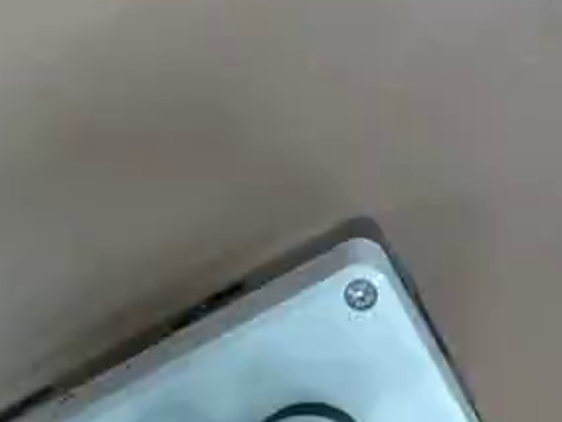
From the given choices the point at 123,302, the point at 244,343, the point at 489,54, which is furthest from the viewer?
the point at 123,302

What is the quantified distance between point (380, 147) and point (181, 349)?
8.8 cm

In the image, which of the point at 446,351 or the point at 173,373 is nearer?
the point at 173,373

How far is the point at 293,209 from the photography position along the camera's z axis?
230 millimetres

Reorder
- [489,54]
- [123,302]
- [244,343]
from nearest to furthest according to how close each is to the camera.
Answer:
1. [244,343]
2. [489,54]
3. [123,302]

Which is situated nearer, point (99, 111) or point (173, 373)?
point (173, 373)

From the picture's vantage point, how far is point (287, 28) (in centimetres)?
22.2

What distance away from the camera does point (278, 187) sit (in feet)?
0.752

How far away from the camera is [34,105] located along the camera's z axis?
9.20 inches

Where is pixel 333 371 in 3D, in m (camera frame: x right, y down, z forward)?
(0.011, 0.035, 0.165)

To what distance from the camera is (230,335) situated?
0.166 meters

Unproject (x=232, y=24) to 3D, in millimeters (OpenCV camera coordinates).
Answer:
(-14, -54, 224)

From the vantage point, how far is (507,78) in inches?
8.55

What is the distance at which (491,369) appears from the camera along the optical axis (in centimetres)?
23.0

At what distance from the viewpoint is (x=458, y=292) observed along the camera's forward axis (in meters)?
0.228

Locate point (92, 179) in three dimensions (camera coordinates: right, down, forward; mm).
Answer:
(-56, -9, 235)

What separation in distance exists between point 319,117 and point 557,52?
0.071 meters

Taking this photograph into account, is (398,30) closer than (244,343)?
No

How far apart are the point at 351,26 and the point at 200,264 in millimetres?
84

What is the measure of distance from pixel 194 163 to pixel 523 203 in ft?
0.322

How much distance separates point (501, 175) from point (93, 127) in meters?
0.121

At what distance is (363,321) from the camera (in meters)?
0.163
